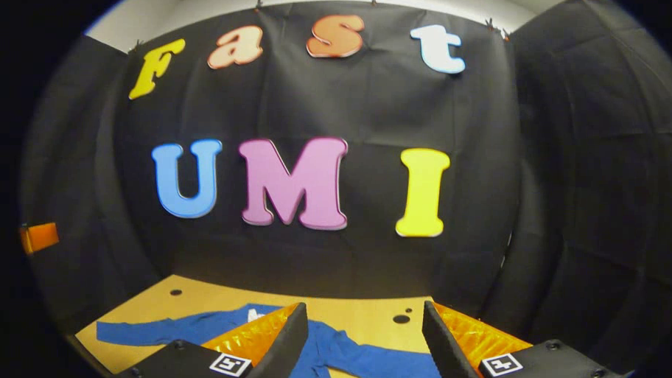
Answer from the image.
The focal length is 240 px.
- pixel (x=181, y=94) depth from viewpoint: 751 millimetres.
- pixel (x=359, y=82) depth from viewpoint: 710 millimetres.
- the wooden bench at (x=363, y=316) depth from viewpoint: 666 millimetres.
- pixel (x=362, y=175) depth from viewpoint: 729 millimetres.
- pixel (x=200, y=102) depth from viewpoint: 753 millimetres.
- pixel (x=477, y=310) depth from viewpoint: 751 millimetres.
